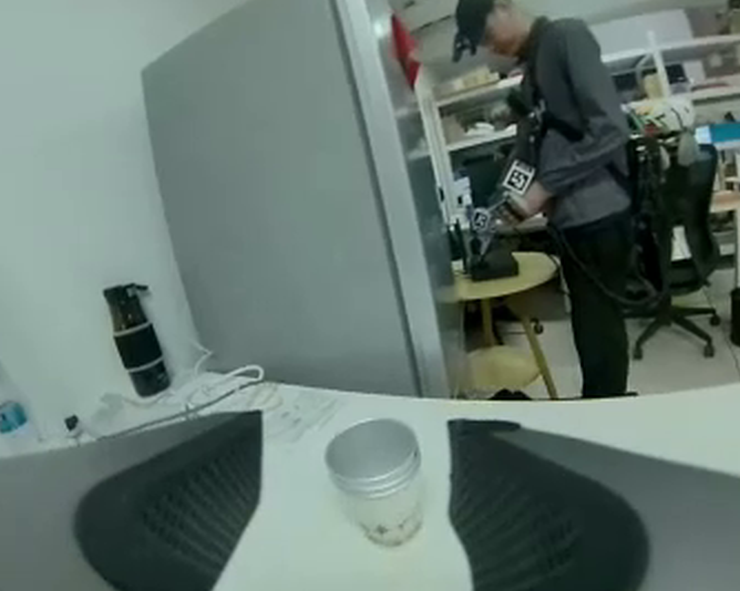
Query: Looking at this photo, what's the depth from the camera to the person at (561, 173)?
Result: about 827 millimetres
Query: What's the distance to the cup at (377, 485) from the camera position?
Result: about 247 millimetres
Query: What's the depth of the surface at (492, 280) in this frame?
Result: about 1179 millimetres
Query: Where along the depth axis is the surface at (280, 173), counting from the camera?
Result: about 563 millimetres
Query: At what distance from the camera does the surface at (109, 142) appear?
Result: about 629 millimetres
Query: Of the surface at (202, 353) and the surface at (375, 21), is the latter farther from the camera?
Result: no
